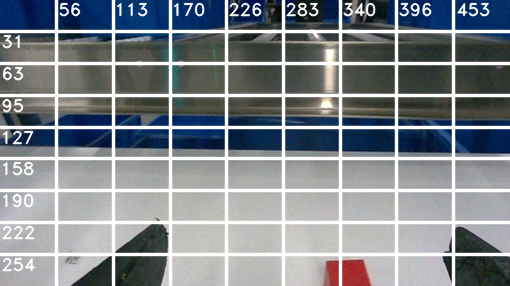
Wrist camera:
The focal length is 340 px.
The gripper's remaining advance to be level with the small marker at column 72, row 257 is 18.1 cm.
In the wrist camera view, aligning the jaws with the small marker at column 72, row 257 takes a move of 23.4 cm to the left and 20.6 cm down.
